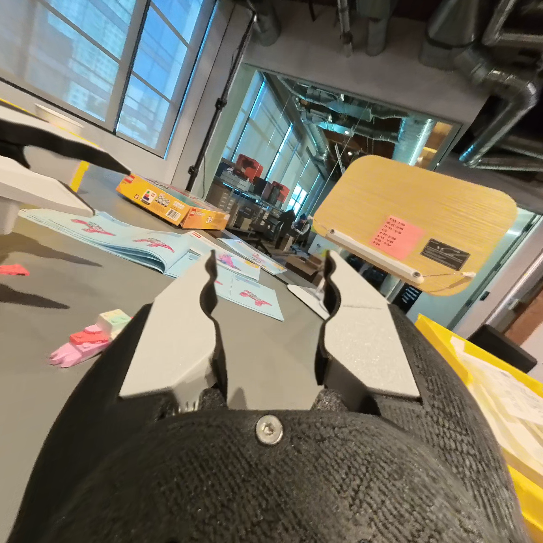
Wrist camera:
Prompt: What's the distance from my viewpoint to the orange lego box at (x=173, y=205)?
Response: 55.4 cm

Prompt: Tell me if the yellow bin at (x=499, y=411) is beyond 12 cm from the camera. True or false?
Response: True

Prompt: Now find how far the surface at (x=418, y=13) is from the orange lego box at (x=173, y=205).
Response: 349.5 cm

Prompt: Report the point-to-point distance between the wooden book stand at (x=411, y=223) and the surface at (x=329, y=58).
Response: 331.4 cm

Prompt: In terms of distance from the camera, does the surface at (x=476, y=108) exceed the wooden book stand at (x=411, y=223)? True or false?
Response: True

Prompt: What's the depth to the surface at (x=450, y=10)?
Response: 182.7 cm

